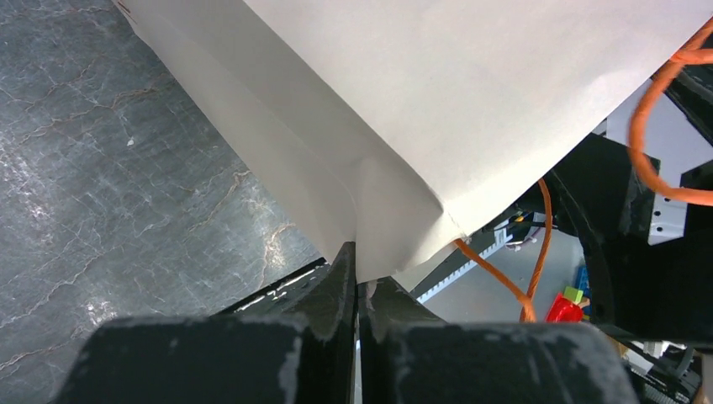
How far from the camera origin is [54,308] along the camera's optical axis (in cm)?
25.5

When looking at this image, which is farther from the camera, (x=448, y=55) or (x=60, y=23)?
(x=60, y=23)

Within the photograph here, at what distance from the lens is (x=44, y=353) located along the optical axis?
0.842 ft

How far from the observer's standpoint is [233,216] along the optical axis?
1.038 feet

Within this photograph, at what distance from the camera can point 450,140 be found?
8.7 cm

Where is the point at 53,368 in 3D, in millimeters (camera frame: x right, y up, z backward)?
(-224, -119, -261)

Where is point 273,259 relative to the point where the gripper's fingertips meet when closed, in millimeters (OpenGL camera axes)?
(-83, -35, -198)

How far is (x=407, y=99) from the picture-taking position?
0.288ft

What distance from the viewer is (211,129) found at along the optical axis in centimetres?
29.2

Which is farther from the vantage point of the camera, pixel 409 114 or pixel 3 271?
pixel 3 271

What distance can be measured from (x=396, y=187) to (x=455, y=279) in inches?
18.20

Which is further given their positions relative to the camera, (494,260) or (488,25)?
(494,260)

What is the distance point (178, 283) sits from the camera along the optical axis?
0.987ft

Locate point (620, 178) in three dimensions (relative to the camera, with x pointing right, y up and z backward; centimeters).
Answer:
(14.0, 1.4, -19.6)

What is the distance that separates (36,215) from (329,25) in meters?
0.261

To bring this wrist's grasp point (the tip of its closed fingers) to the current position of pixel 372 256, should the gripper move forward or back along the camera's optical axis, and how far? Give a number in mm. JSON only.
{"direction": "back", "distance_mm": 48}

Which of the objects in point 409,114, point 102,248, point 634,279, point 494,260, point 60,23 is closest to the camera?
point 409,114

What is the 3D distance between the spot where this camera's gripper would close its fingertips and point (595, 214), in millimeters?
131

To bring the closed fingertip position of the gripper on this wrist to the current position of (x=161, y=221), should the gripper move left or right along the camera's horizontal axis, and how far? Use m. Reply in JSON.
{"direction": "left", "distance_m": 0.156}

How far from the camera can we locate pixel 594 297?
19.1cm

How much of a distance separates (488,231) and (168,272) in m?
0.421

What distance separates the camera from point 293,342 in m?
0.033

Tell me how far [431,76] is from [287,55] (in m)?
0.036

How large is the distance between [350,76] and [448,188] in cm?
3.6

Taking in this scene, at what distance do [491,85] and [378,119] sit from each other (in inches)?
1.16

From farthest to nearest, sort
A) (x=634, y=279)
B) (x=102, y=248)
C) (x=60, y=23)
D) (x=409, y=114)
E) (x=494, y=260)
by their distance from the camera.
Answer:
(x=494, y=260), (x=102, y=248), (x=60, y=23), (x=634, y=279), (x=409, y=114)

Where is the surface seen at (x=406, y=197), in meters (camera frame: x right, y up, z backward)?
(0.011, 0.001, -0.089)
